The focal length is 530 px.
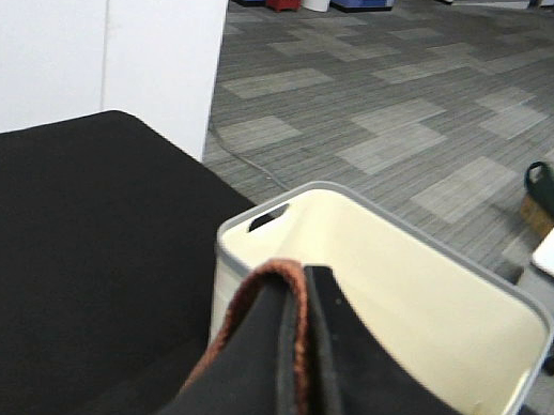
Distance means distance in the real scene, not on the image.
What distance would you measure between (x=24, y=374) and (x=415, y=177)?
2409 millimetres

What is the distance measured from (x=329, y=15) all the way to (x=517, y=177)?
3080 millimetres

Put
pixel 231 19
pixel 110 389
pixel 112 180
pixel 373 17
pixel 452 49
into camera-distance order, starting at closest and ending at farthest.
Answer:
pixel 110 389, pixel 112 180, pixel 231 19, pixel 452 49, pixel 373 17

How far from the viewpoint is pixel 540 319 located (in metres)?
0.623

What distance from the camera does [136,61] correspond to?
126.9 cm

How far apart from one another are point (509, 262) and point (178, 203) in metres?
1.804

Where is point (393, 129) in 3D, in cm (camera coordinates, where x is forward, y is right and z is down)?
(326.9, 73.0, -48.7)

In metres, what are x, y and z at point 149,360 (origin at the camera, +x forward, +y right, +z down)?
(0.713, -0.165, 0.197)

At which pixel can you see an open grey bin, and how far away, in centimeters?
[405, 286], 74.6 centimeters

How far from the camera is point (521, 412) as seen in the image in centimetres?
75.2

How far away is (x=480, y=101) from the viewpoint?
4.035 m

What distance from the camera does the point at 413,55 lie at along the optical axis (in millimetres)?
4743

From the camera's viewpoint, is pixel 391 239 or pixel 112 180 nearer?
pixel 391 239

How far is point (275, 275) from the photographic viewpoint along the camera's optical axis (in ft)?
0.364

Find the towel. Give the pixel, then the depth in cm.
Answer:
(291, 277), 10.9 cm

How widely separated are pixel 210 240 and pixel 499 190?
7.735ft

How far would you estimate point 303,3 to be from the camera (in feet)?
17.846

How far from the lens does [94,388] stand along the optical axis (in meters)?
0.667

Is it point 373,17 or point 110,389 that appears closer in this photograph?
point 110,389
